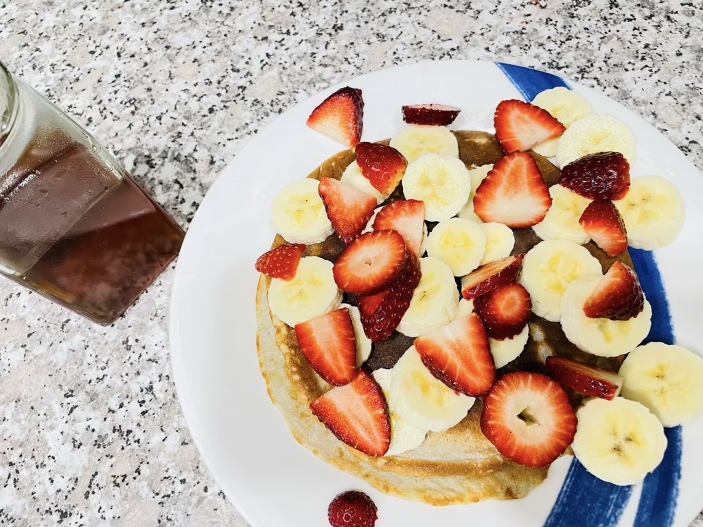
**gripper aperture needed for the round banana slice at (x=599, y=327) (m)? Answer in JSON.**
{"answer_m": 0.030}

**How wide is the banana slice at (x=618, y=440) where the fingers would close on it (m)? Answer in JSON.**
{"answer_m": 0.032}

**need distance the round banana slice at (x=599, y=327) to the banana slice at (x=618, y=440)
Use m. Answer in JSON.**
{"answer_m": 0.038}

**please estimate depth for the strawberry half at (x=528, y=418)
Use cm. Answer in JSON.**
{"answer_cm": 27.2}

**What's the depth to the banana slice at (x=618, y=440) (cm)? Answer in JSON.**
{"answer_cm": 26.0}

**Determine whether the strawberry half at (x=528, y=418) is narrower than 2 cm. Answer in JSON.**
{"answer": false}

